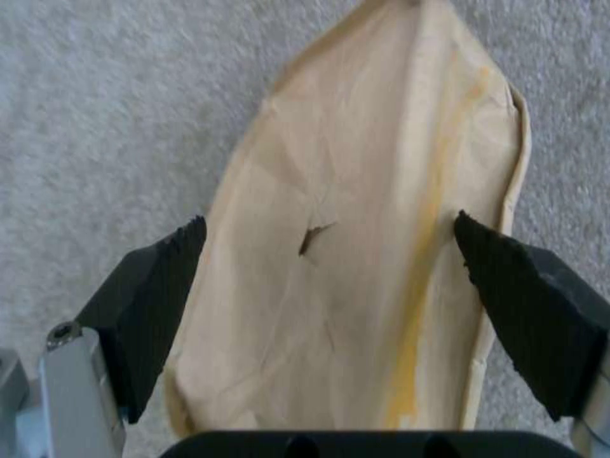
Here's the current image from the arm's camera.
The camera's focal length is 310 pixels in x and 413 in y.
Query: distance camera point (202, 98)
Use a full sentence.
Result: The estimated depth of point (202, 98) from the camera is 0.191 m.
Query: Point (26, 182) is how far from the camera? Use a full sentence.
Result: The distance from the camera to point (26, 182) is 0.195 m.
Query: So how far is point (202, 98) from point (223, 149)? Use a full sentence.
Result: The segment joining point (202, 98) and point (223, 149) has a length of 0.028 m.
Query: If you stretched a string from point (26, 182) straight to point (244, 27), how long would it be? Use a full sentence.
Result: The vector from point (26, 182) to point (244, 27) has a length of 0.157 m.
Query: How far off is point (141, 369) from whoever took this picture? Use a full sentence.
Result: Looking through the camera, point (141, 369) is about 0.083 m away.
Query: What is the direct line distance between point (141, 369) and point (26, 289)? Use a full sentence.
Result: Measured point to point, point (141, 369) and point (26, 289) are 0.169 m apart.
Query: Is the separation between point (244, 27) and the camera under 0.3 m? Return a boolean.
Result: true
